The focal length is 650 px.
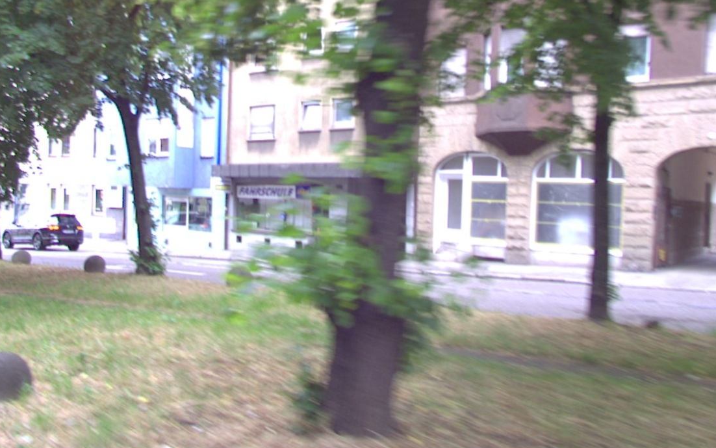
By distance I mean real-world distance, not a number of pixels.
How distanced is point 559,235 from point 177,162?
15.6m

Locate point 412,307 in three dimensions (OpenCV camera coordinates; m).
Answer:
(0.70, 1.05, 8.59)

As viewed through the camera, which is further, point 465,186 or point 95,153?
point 95,153

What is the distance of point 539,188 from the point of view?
742 inches

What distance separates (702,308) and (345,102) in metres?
14.5

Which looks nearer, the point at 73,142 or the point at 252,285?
the point at 252,285

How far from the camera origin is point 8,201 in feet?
39.7

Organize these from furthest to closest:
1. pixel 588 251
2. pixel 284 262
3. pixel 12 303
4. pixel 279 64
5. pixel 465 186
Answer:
pixel 465 186 → pixel 284 262 → pixel 588 251 → pixel 12 303 → pixel 279 64

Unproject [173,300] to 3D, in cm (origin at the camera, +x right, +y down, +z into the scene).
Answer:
(-253, 102, 872)

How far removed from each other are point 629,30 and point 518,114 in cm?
1187

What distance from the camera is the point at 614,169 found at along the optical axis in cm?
2156

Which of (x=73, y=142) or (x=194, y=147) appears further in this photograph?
(x=73, y=142)

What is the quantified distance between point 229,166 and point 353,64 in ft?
73.5

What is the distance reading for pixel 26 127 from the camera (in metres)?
12.0

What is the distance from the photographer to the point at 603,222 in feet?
58.4

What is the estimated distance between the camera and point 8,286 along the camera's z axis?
33.9ft

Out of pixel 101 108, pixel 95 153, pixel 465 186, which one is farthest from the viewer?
pixel 95 153

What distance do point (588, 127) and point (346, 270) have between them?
24.4ft

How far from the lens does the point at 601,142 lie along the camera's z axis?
17478 millimetres

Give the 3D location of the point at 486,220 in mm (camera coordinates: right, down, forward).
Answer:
(3916, -112, 20383)

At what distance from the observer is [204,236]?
2723 centimetres

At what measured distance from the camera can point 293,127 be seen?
24.0m

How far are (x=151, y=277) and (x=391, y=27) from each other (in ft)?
29.3
